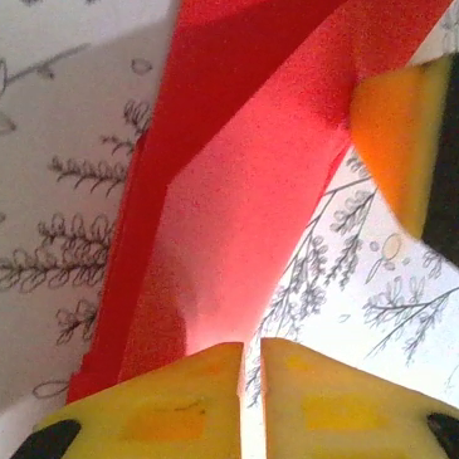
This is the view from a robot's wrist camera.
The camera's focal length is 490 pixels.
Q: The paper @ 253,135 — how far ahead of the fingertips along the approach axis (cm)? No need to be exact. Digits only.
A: 3
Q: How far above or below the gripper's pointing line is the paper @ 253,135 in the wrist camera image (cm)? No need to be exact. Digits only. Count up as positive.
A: 3
